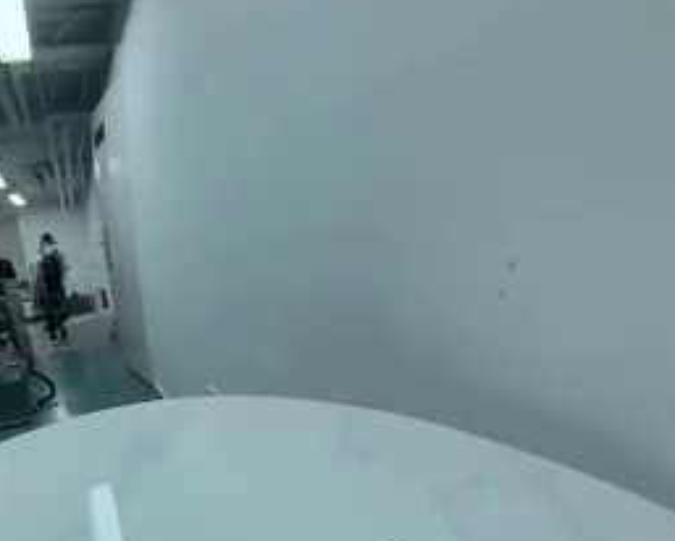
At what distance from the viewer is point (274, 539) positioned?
0.206 m

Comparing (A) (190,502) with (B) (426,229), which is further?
(B) (426,229)

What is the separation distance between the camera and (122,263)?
2500 mm

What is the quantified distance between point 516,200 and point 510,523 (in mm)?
291

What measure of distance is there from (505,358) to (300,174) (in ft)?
1.501

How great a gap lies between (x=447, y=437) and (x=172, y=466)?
10.22 inches

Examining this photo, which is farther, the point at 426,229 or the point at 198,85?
the point at 198,85

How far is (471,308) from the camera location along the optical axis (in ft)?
1.453

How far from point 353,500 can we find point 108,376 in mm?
3116

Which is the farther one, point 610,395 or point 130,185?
point 130,185

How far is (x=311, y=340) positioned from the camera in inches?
28.01

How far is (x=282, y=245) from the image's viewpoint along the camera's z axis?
2.564 feet

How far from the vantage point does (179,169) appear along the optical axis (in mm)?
1316

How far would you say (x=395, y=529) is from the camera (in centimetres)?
22.5

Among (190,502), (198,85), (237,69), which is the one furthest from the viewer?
(198,85)

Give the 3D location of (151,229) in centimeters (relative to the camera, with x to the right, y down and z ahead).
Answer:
(-84.2, -22.9, 179.0)

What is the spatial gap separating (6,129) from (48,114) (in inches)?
20.04

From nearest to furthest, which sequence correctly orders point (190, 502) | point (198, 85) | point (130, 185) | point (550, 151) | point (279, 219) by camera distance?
point (190, 502), point (550, 151), point (279, 219), point (198, 85), point (130, 185)

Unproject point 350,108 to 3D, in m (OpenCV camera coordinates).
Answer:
(0.023, -0.228, 0.596)

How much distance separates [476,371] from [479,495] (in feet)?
0.587

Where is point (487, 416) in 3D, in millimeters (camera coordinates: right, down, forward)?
(168, 147, 416)

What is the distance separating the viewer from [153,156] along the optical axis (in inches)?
63.98

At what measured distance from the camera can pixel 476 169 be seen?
0.438 metres
